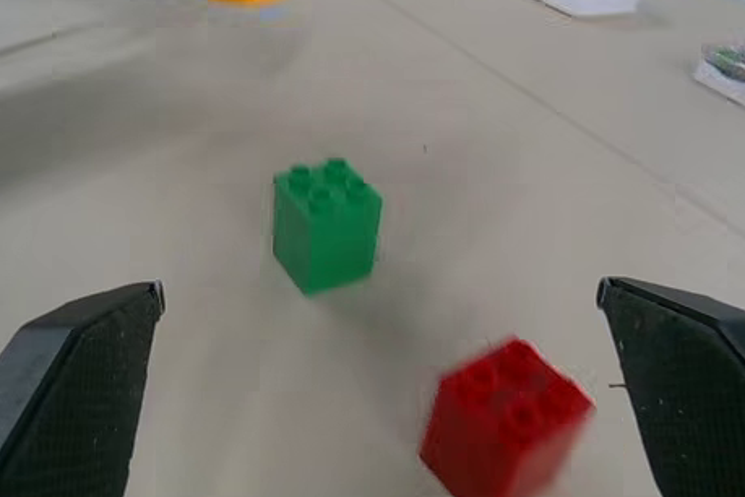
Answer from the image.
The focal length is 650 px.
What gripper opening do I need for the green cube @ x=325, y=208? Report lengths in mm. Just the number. 41
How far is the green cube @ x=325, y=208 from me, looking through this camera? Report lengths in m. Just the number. 0.23
